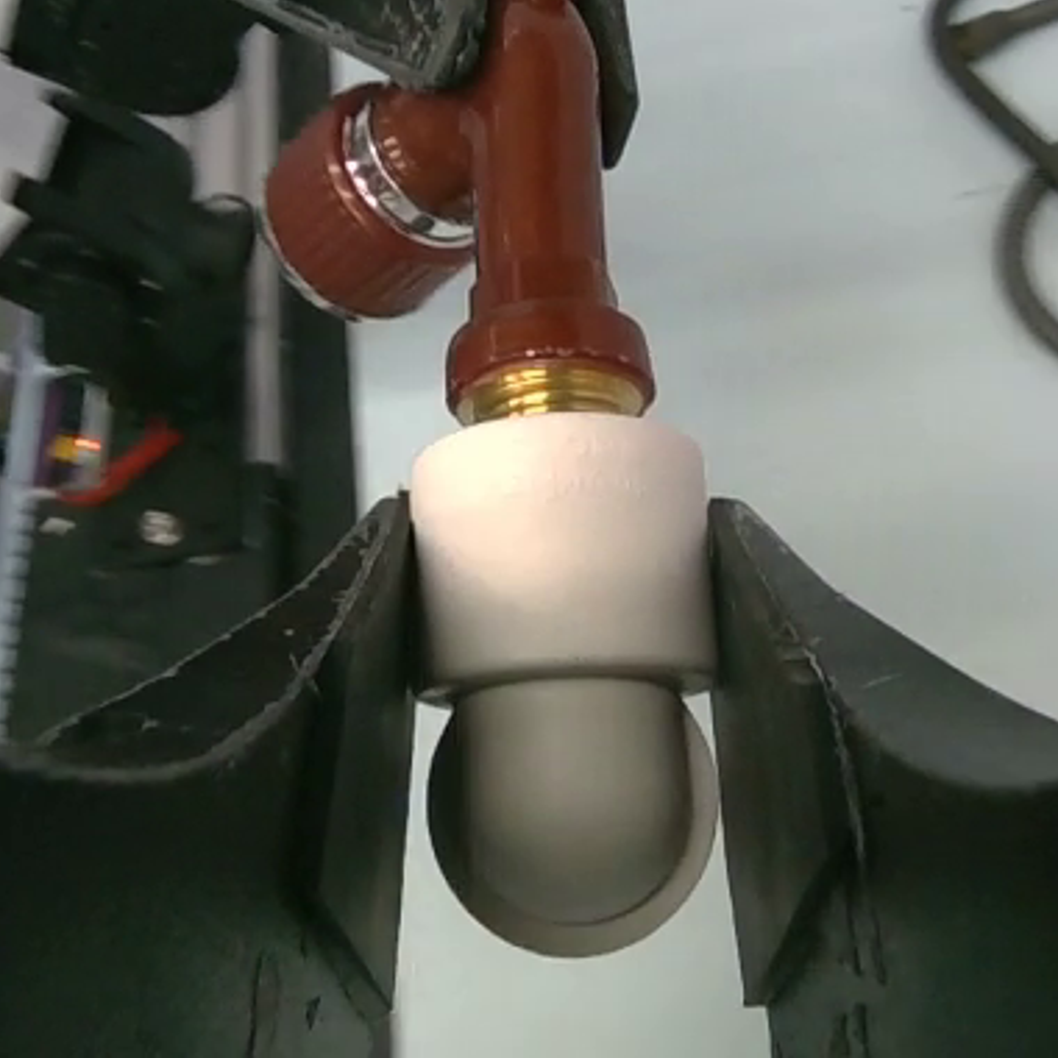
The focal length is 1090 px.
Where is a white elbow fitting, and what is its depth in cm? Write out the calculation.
Position in the image: (558, 522)
Opposite edges: (554, 416), (584, 956)
Size in pixels = √((584 - 554)² + (956 - 416)²) = 541 px
Physical size ≈ 5.9 cm
Depth = focal length · physical size / size in pixels = 1090 · 5.9 / 541 = 11.9 cm
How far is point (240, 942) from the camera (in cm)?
6.2
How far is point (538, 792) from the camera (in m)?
0.12
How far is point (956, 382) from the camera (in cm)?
47.6
